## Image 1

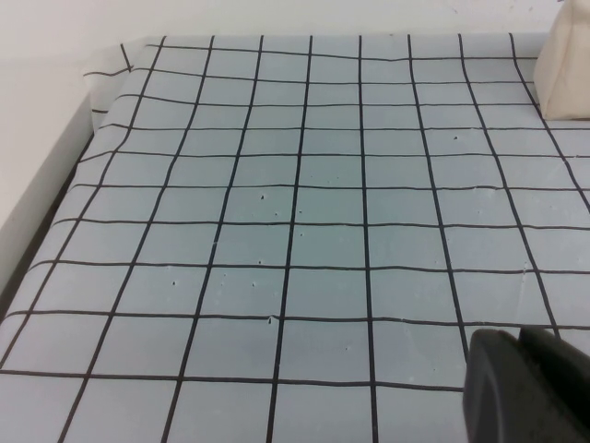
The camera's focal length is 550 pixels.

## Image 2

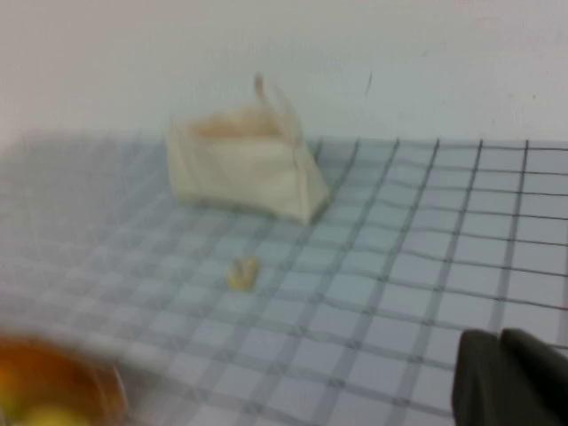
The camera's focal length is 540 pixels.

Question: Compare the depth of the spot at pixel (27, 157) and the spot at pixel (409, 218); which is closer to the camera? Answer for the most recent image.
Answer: the spot at pixel (409, 218)

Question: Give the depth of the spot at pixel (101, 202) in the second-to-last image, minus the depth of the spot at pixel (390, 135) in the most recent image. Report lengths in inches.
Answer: -6.7in

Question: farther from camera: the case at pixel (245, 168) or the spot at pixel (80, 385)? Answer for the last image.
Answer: the case at pixel (245, 168)

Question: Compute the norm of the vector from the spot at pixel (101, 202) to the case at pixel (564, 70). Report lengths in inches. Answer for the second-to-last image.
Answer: 18.1in

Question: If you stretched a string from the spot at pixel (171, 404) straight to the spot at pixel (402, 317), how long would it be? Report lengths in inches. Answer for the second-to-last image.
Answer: 6.6in

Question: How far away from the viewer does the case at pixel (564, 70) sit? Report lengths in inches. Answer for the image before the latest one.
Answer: 21.6in

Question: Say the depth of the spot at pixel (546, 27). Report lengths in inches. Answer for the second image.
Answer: 21.3in

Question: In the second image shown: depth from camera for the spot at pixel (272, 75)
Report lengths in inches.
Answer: 27.0in

